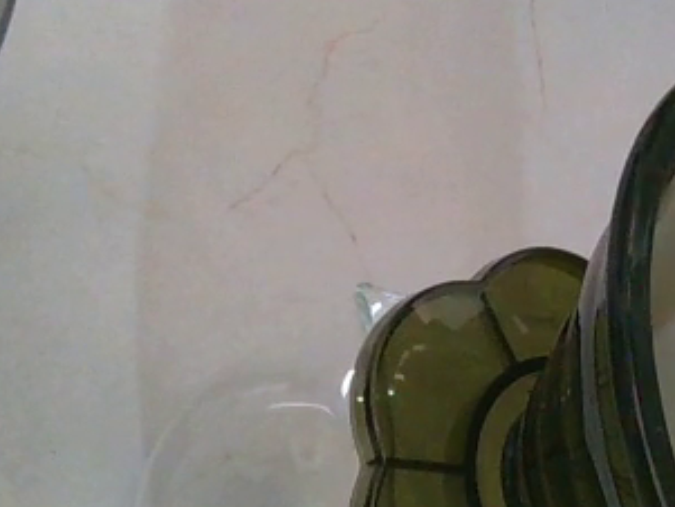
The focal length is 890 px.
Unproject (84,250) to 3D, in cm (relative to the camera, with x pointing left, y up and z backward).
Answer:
(7.2, 0.1, -26.3)

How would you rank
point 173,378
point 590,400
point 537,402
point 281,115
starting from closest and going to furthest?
point 590,400 → point 537,402 → point 173,378 → point 281,115

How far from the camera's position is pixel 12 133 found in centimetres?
26.6

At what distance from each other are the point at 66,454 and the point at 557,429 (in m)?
0.158

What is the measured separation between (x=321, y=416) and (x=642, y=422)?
0.639ft

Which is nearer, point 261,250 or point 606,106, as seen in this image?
point 261,250

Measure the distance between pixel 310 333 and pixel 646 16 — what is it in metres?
0.268

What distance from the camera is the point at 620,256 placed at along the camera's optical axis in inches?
3.74

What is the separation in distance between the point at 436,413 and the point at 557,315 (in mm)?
39

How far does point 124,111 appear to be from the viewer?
286mm

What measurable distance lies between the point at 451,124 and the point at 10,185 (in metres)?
0.166

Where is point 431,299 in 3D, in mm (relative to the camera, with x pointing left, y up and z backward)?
(-18, -9, -170)

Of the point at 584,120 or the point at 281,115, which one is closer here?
the point at 281,115

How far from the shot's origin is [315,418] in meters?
0.276

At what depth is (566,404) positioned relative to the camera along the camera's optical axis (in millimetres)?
119

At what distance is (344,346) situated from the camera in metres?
0.290

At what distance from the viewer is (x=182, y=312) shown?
10.60 inches

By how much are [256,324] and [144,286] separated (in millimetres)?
36

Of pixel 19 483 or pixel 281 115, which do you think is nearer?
pixel 19 483

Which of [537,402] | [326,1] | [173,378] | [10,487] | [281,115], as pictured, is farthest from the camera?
[326,1]

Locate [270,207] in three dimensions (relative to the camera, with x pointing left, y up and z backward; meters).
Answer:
(0.021, 0.015, -0.297)

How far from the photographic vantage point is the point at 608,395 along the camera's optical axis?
0.095 metres

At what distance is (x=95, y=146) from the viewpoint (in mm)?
276
